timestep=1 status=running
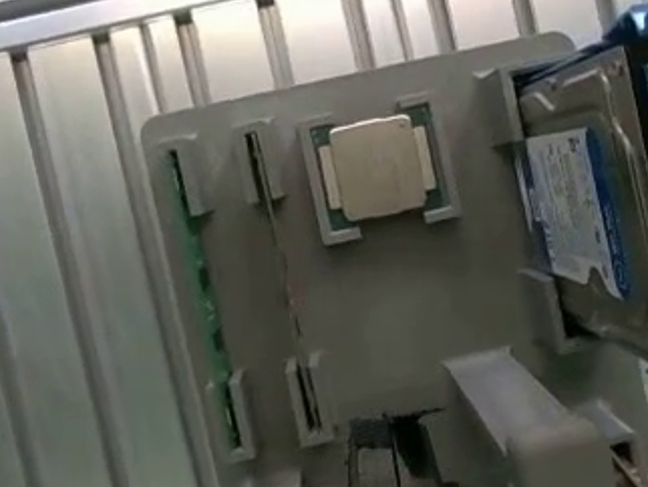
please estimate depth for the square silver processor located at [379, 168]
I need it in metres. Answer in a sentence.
In camera coordinates, the square silver processor located at [379, 168] has a depth of 0.356 m.

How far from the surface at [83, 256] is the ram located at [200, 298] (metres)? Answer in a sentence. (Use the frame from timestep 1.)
The real-world distance between the ram located at [200, 298] and the surface at [83, 256] is approximately 0.067 m.

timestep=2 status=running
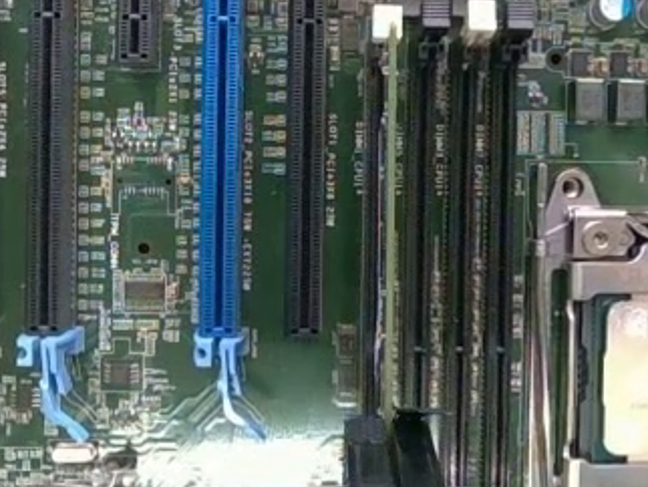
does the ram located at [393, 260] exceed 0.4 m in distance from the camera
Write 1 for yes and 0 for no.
0

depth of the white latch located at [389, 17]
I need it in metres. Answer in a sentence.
The white latch located at [389, 17] is at a depth of 0.176 m.

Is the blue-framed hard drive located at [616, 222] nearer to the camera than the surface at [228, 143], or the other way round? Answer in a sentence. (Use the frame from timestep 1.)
Checking the surface at [228, 143] against the blue-framed hard drive located at [616, 222], the one with less depth is the blue-framed hard drive located at [616, 222].

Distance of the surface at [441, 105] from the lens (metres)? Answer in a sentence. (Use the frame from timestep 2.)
Seen from the camera, the surface at [441, 105] lies at a depth of 0.195 m.

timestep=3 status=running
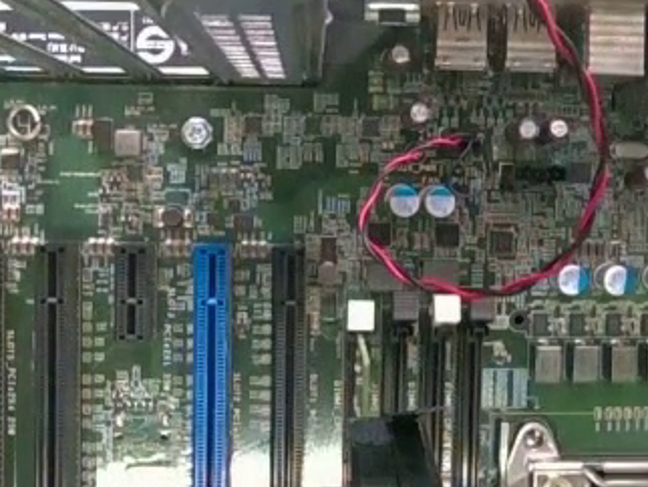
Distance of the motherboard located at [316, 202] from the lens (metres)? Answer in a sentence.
The z-distance from the camera to the motherboard located at [316, 202] is 0.216 m.

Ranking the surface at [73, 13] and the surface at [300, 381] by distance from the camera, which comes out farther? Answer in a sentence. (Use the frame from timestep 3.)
Looking at the surface at [73, 13] and the surface at [300, 381], the one further back is the surface at [300, 381].

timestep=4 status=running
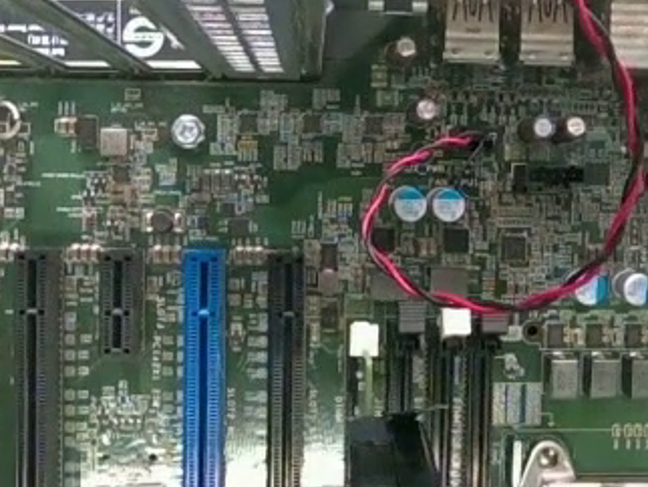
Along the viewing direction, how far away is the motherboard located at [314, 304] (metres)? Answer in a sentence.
The distance from the camera to the motherboard located at [314, 304] comes out to 0.203 m.

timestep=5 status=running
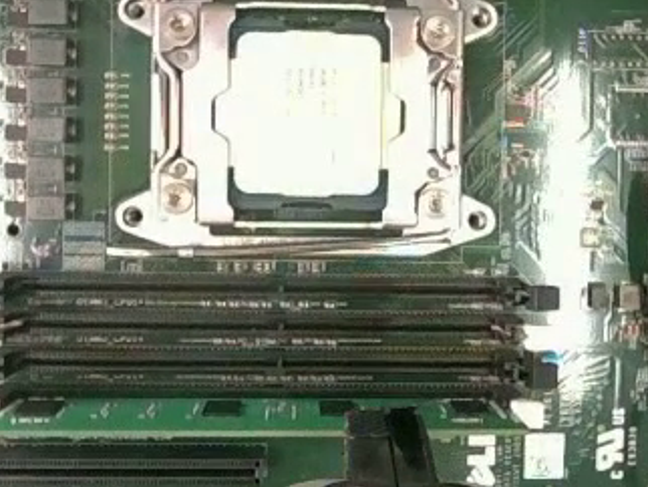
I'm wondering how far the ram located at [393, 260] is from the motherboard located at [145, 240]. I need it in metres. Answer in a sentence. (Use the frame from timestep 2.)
The vector from the motherboard located at [145, 240] to the ram located at [393, 260] has a length of 0.061 m.

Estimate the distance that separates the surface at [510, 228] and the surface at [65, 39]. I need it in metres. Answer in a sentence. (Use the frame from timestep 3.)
A string stretched from the surface at [510, 228] to the surface at [65, 39] would measure 0.125 m.

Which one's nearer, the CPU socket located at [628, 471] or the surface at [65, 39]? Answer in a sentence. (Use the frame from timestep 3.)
Between the CPU socket located at [628, 471] and the surface at [65, 39], the one closer to the camera is the surface at [65, 39].

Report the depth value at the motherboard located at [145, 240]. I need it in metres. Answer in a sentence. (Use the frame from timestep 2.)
Seen from the camera, the motherboard located at [145, 240] lies at a depth of 0.199 m.

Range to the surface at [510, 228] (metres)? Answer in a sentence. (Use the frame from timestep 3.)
The distance from the camera to the surface at [510, 228] comes out to 0.217 m.

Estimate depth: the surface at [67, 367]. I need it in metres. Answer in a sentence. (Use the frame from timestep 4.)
The camera sees the surface at [67, 367] at a depth of 0.204 m.

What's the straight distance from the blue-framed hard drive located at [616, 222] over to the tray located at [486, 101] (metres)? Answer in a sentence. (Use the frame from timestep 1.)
distance from the blue-framed hard drive located at [616, 222] to the tray located at [486, 101] is roughly 0.127 m

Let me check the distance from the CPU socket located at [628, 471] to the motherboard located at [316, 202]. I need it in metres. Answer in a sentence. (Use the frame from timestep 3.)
The CPU socket located at [628, 471] and the motherboard located at [316, 202] sit about 0.114 m from each other.

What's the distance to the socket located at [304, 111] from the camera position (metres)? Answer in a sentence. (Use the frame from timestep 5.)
The range from the camera to the socket located at [304, 111] is 0.209 m.

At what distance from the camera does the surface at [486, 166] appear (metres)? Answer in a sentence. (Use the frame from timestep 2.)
By my estimate, the surface at [486, 166] is 0.197 m from the camera.

